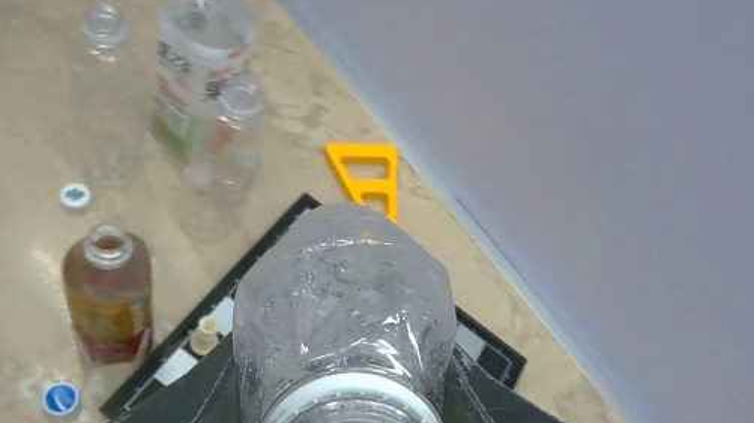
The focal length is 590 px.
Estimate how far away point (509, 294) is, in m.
0.726
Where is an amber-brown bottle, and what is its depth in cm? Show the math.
Pixel: (107, 278)
Opposite edges: (69, 307), (150, 307)
Apparent size = 150 − 69 = 81 px
Actual size ≈ 5.9 cm
Depth = focal length × actual size / apparent size = 590 × 5.9 / 81 = 43.0 cm
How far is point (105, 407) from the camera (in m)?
0.509
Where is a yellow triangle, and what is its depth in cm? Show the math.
Pixel: (341, 153)
Opposite edges: (340, 182), (397, 182)
Apparent size = 397 − 340 = 57 px
Actual size ≈ 7.3 cm
Depth = focal length × actual size / apparent size = 590 × 7.3 / 57 = 75.6 cm
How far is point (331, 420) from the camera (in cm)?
10.3
